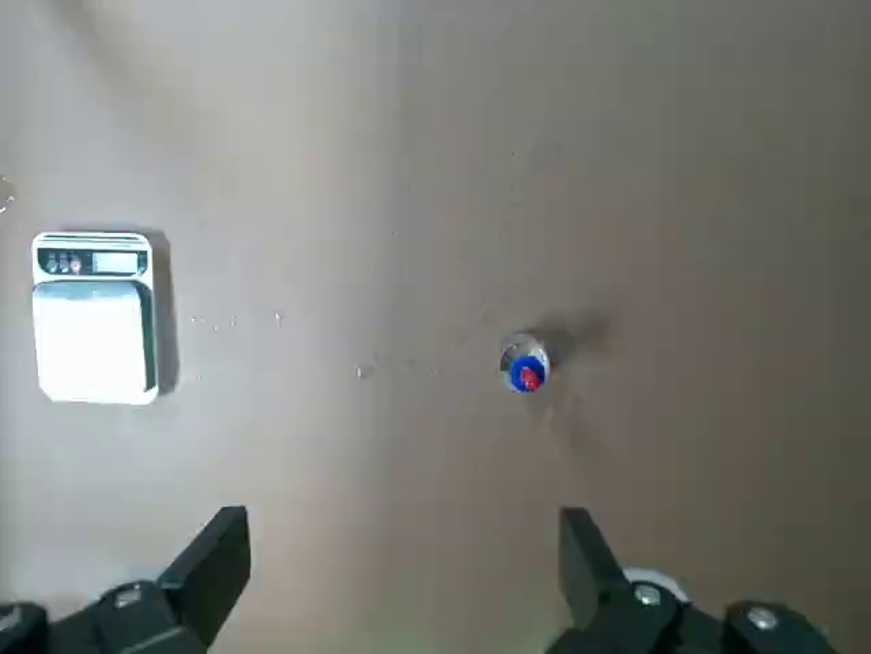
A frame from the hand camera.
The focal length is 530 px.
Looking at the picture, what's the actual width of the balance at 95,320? 14.3 centimeters.
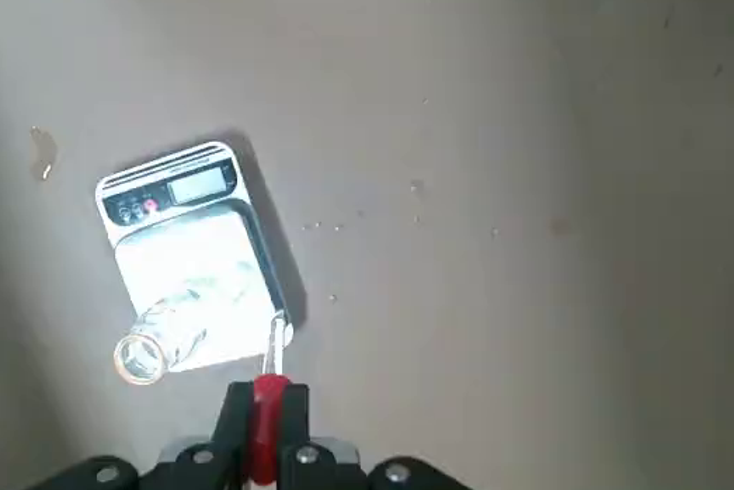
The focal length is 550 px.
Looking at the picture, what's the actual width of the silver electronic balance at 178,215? 14.1 centimeters.
